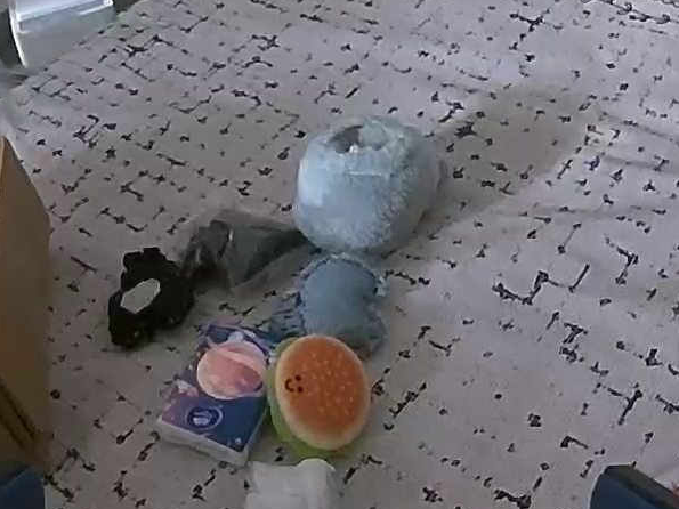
Suppose the gripper picks items starting from the bottom of the frame and working up. Which of the white wad or the tissue pack does it pick first?
[A] the tissue pack
[B] the white wad
B
For a person facing the camera, which one is on their right, the tissue pack or the watermelon plush at [321, 390]?
[A] the tissue pack
[B] the watermelon plush
A
After a quarter turn to the right, which edge would the tissue pack be closer to, the bottom or top?
[A] top
[B] bottom
A
Seen from the camera, is the motion right or left when the hand shifts sideways from where the black scrunchie is to where the white wad is?
[A] left
[B] right
B
If the black scrunchie got shoved away from the white wad, would it move to the right from the camera's view?
[A] no
[B] yes
A
